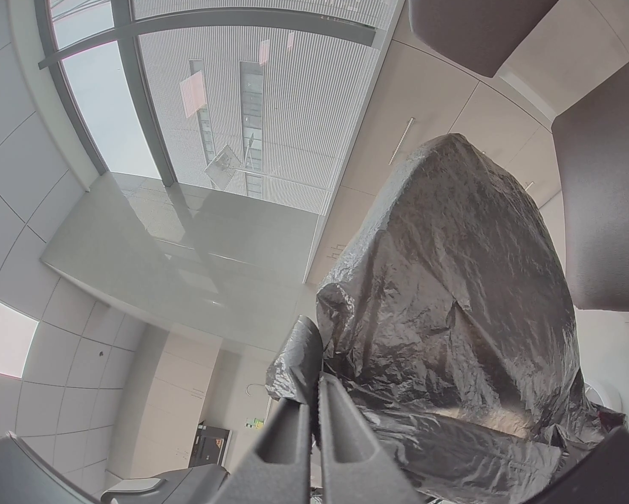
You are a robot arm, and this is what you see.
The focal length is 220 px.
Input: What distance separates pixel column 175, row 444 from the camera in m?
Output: 1.60 m
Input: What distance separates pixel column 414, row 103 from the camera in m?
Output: 0.45 m
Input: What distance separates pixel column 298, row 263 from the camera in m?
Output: 1.42 m
